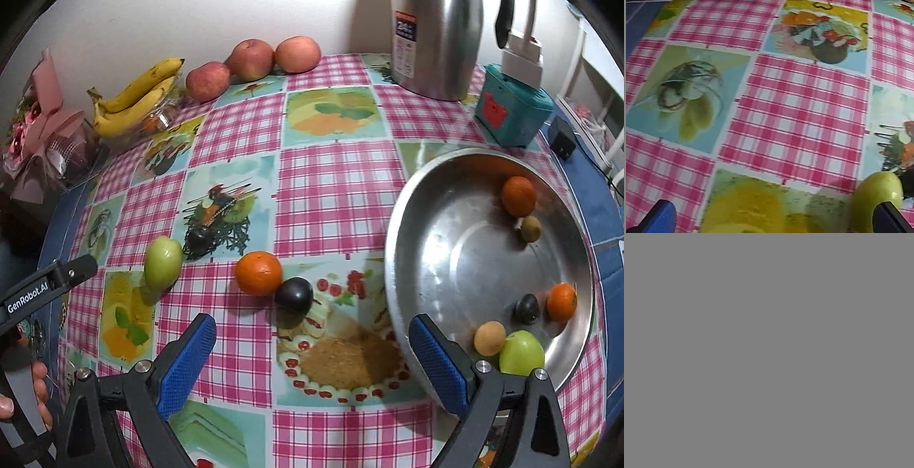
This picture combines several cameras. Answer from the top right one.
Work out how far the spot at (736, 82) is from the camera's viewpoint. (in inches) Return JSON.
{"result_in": 9.4}
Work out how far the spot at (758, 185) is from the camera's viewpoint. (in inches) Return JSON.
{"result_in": 7.6}
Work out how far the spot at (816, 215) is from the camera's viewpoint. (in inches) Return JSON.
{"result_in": 7.1}
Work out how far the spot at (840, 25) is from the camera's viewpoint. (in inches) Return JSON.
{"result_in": 10.7}
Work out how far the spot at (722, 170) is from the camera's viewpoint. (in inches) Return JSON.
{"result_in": 7.8}
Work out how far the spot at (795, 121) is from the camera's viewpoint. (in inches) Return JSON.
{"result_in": 8.6}
